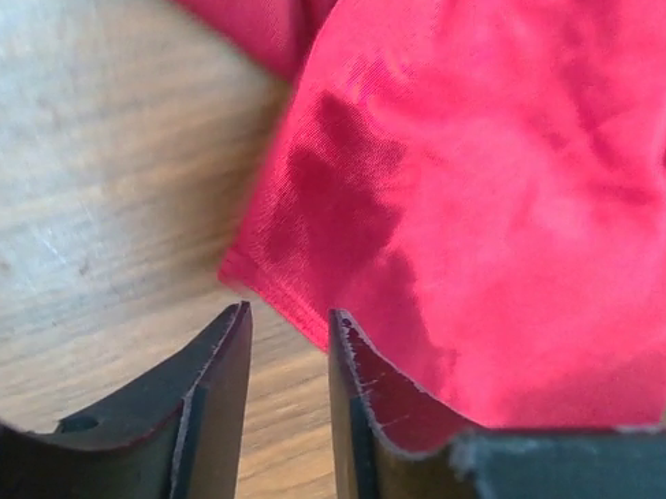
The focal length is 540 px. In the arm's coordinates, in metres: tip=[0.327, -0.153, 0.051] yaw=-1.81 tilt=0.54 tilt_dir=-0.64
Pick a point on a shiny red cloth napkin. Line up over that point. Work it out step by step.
Shiny red cloth napkin: pixel (505, 174)
Spot straight below the gripper: (269, 268)
Gap right in the image ≈ 0.086 m
Gap up in the image ≈ 0.027 m
Image right, in the arm's axes = (cos(yaw), sin(yaw)) = (cos(-1.81), sin(-1.81)) = (-0.237, -0.972)
Image up, in the arm's axes = (-sin(yaw), cos(yaw)) = (0.972, -0.237)
Move = gap right · image right + gap up · image up = 0.086 · (-0.237, -0.972) + 0.027 · (0.972, -0.237) = (0.006, -0.090) m
Target = tip + move = (0.327, -0.153) + (0.006, -0.090) = (0.333, -0.243) m
Distance to move = √(0.006² + (-0.090)²) = 0.090 m
Lined up before the move (within 0.02 m)? 0.090 ≥ 0.02, so no
